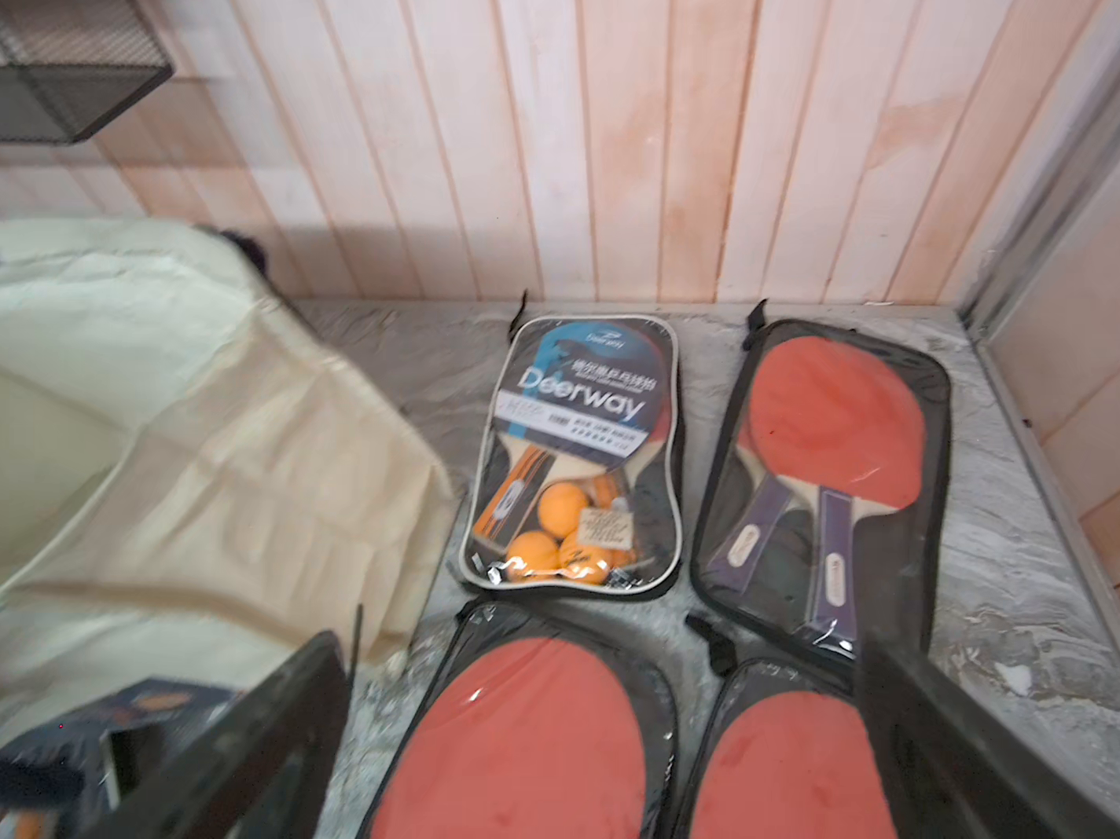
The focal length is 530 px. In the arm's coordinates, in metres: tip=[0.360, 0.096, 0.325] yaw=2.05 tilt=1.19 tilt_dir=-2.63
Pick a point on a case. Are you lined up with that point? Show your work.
Case: pixel (578, 496)
Spot straight below the gripper: (649, 808)
Offset right in the image: about -0.051 m
Offset up in the image: about 0.180 m
Image right, in the arm's axes = (cos(yaw), sin(yaw)) = (cos(2.05), sin(2.05)) = (-0.461, 0.887)
Image up, in the arm's axes = (-sin(yaw), cos(yaw)) = (-0.887, -0.461)
Move = offset right * image right + offset up * image up = -0.051 * (-0.461, 0.887) + 0.180 * (-0.887, -0.461) = (-0.136, -0.128) m
New position = tip + move = (0.360, 0.096) + (-0.136, -0.128) = (0.224, -0.032) m
Length of the move = sqrt((-0.136)^2 + (-0.128)^2) = 0.187 m
Lined up (within 0.02 m)? 0.187 >= 0.02, so no
